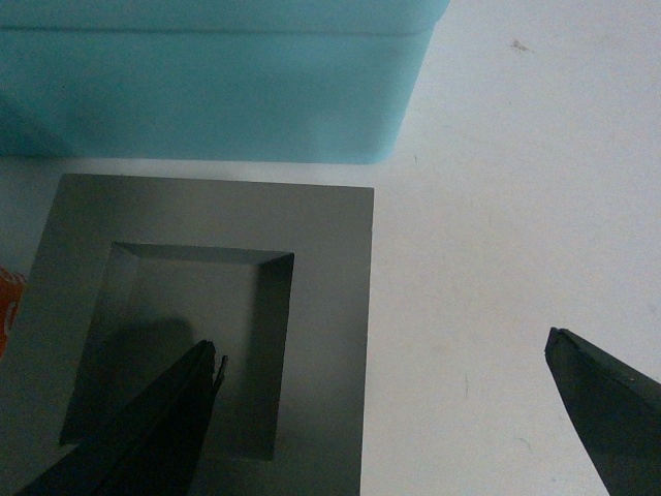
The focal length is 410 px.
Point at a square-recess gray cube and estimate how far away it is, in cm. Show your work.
Position in the image: (321, 311)
Opposite edges: (12, 333), (366, 349)
Span in the image = sqrt((366 - 12)^2 + (349 - 333)^2) = 354 px
Real span: about 9.3 cm
Depth = focal length * real span / span in the image = 410 * 9.3 / 354 = 10.8 cm
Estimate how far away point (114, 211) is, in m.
0.118
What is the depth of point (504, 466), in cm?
16.5
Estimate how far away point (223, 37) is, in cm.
12.6
